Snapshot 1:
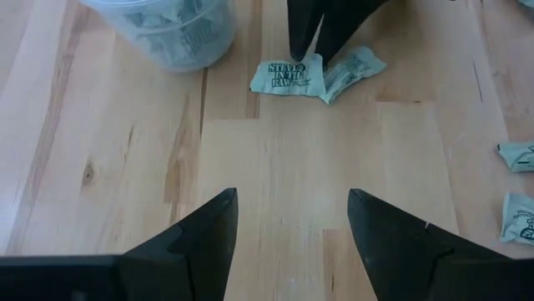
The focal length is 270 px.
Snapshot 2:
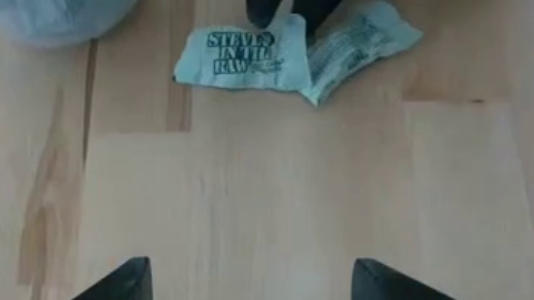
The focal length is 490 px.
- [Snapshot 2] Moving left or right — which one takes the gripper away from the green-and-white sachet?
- Left
